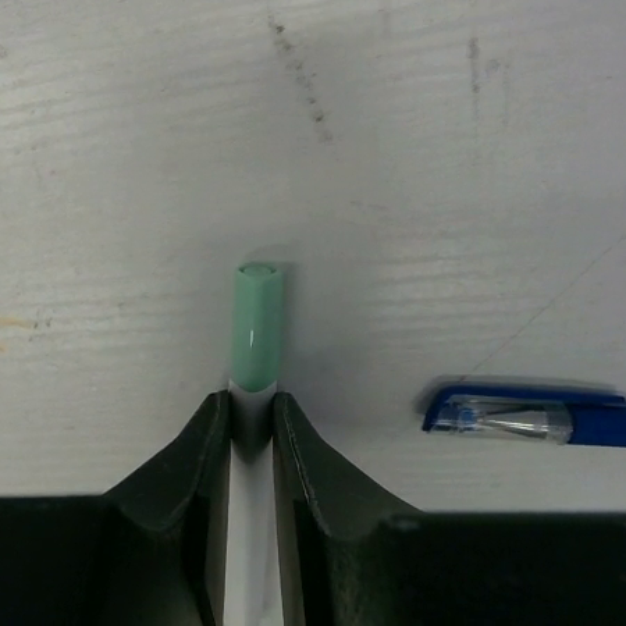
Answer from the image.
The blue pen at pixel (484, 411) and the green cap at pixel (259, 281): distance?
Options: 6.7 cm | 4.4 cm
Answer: 6.7 cm
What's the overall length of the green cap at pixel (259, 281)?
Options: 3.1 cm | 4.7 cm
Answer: 3.1 cm
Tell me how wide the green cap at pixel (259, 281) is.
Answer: 1.2 cm
